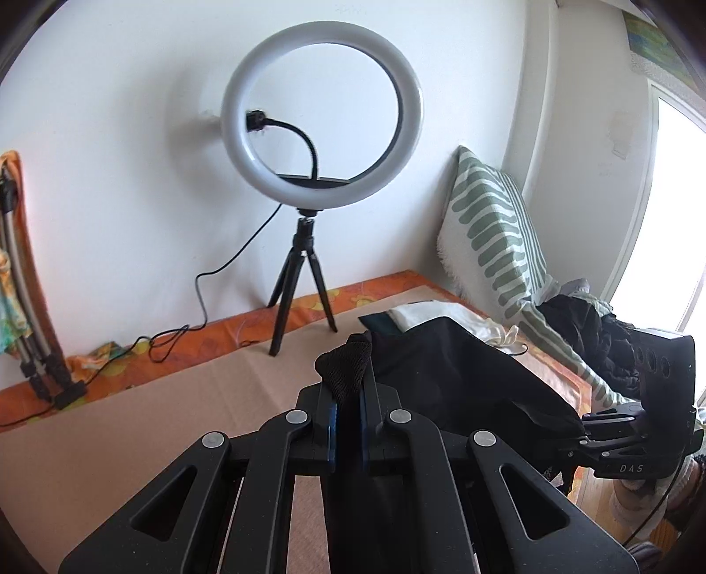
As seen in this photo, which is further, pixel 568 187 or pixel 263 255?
pixel 568 187

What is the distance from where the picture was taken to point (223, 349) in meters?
0.389

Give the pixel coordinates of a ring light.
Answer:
[321,117]

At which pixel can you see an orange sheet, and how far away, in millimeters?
[220, 335], 414 millimeters

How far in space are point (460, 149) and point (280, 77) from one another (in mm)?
607

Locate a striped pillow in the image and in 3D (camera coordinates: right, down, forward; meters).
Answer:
(490,234), at (0.407, -0.168, 0.692)

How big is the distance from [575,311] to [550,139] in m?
1.062

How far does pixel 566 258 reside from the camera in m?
1.096

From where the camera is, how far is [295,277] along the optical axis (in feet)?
1.284

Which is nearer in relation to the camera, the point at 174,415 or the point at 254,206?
the point at 174,415

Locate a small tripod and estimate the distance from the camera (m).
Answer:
(287, 293), 0.391 m

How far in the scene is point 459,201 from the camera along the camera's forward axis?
0.716m

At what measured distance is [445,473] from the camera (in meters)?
0.050

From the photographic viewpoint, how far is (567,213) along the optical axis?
1.045 meters

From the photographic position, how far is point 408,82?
0.843 ft

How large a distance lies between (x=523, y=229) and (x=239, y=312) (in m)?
1.016

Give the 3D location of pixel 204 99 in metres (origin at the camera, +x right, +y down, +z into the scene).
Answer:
(-0.189, -0.252, 0.246)

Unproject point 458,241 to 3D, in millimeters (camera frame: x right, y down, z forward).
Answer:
(325, -152, 745)

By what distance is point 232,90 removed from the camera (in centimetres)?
21.1

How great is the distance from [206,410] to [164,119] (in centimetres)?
37.7
